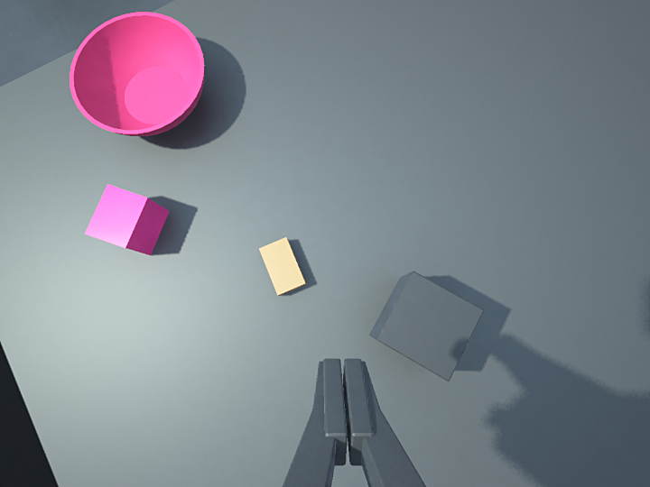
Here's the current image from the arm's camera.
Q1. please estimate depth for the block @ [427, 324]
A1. approximately 9.1 inches

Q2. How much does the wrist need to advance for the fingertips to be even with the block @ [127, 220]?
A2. approximately 5.6 inches

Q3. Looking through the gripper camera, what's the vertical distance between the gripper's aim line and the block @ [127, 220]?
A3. up: 0.3 inches

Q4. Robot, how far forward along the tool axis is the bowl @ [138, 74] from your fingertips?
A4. approximately 9.5 inches

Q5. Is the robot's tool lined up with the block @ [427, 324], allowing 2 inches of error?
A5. nope

